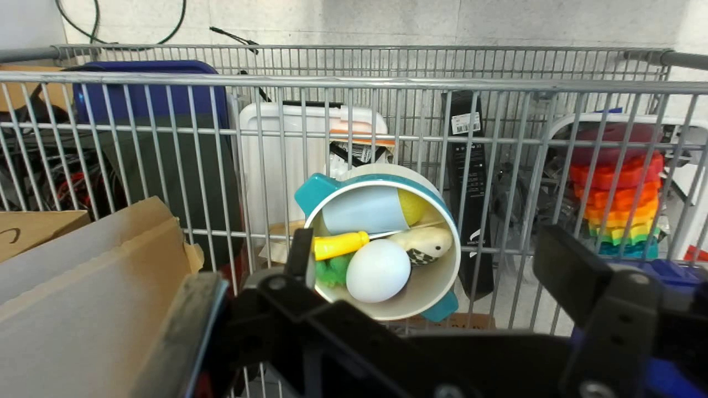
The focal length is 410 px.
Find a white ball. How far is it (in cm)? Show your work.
Pixel: (379, 264)
Endpoints: (350, 293), (404, 250)
Size in the image = sqrt((404 - 350)^2 + (293 - 250)^2) = 69 px
Physical size: about 5.4 cm
Distance from the camera = focal length * physical size / size in the image = 410 * 5.4 / 69 = 32.1 cm
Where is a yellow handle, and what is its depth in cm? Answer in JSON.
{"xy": [338, 245], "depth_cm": 31.1}
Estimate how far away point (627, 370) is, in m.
0.07
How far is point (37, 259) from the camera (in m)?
0.30
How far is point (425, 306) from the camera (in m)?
0.33
